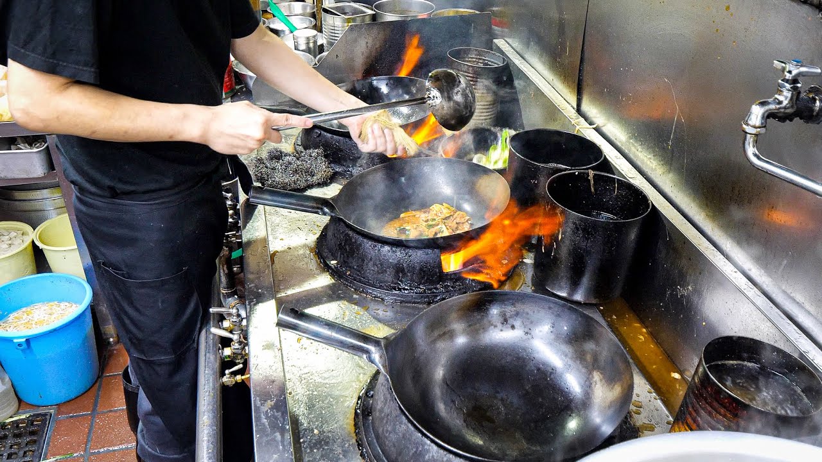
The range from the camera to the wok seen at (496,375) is 1115 millimetres.
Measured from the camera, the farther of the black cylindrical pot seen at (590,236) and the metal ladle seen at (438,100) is the metal ladle.
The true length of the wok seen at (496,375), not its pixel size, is 507 millimetres.
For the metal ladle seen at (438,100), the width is 102 millimetres.
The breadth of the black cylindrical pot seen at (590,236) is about 146 millimetres.
